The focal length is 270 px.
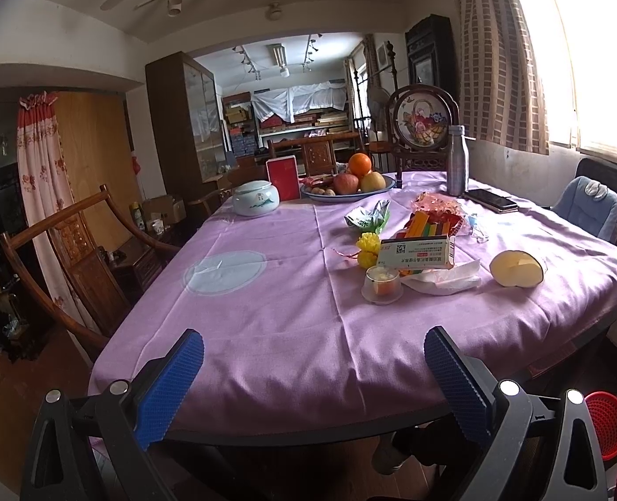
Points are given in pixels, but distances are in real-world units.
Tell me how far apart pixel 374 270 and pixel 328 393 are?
0.18 m

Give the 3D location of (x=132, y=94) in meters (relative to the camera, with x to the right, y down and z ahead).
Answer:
(-1.936, -1.719, 2.135)

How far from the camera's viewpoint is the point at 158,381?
0.246 ft

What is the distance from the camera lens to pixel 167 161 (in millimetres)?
2408

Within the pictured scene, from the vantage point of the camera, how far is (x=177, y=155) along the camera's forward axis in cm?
240.2

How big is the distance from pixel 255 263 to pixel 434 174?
0.88 m

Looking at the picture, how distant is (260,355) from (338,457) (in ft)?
2.38

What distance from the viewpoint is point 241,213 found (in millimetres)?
777

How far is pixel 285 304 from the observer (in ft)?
1.20

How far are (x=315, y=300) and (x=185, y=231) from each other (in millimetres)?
2259

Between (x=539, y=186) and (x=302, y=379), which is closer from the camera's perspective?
(x=302, y=379)

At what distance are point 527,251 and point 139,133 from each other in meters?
3.22

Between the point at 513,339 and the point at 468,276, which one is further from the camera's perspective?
the point at 468,276

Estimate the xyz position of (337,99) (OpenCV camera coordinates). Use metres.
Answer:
(0.526, -2.850, 4.517)

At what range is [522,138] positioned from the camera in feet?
3.20

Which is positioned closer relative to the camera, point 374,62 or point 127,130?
point 127,130

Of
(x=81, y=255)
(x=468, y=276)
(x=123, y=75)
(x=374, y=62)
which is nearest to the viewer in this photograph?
(x=468, y=276)

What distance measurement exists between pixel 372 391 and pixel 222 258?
412mm

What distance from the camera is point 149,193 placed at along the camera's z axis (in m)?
2.49

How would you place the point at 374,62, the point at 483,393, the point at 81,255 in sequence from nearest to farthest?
the point at 483,393, the point at 81,255, the point at 374,62

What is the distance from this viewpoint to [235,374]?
0.831 feet

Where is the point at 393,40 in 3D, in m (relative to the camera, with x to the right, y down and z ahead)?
(0.950, -2.404, 2.284)

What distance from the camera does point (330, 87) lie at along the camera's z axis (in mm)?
4415
